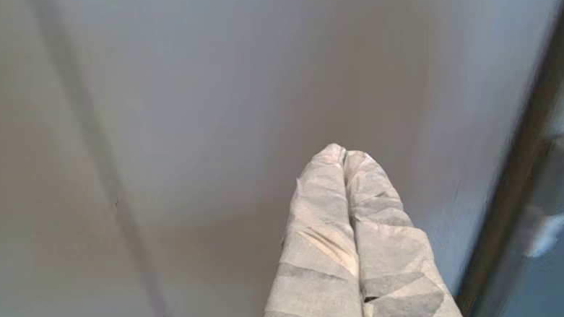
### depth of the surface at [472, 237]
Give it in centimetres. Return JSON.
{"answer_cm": 79.0}

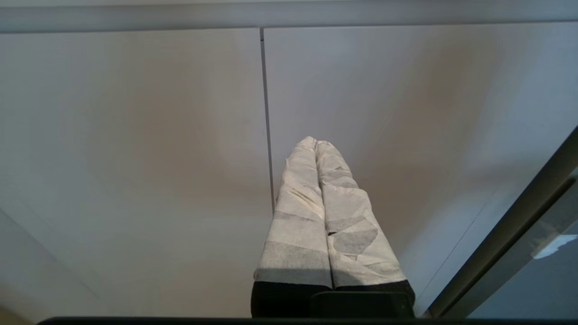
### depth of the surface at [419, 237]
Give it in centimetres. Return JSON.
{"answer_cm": 69.7}

